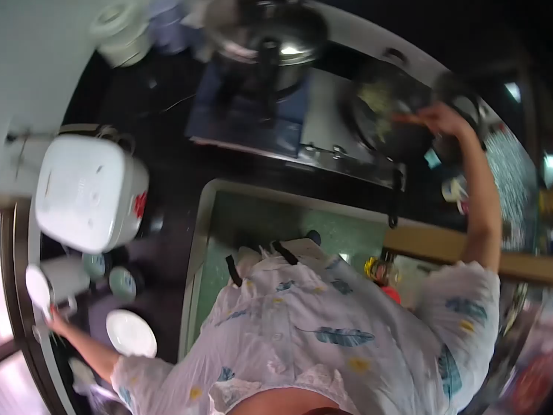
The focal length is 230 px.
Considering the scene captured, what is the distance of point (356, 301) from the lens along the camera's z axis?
26.6 centimetres

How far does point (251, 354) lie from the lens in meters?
0.23

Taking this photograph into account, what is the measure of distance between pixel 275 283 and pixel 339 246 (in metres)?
1.35

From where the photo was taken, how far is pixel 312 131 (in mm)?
741

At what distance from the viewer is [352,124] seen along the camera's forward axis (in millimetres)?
740

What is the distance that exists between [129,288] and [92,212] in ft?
0.93

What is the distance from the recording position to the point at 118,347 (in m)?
0.56

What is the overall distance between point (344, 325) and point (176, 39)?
35.78 inches

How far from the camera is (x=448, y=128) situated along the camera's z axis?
1.209 feet

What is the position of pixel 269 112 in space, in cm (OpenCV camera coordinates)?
(-1.1, -17.4, 39.2)

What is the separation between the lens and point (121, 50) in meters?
0.54

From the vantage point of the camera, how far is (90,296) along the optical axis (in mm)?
711

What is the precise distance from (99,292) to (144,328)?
0.31 meters

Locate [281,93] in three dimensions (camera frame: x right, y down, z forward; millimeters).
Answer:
(19, -325, 594)

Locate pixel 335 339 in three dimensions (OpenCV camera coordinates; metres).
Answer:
(0.069, 0.147, 0.219)

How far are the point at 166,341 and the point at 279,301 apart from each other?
1.858 ft

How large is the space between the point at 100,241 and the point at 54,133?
1.726 feet

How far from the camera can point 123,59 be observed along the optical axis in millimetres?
582
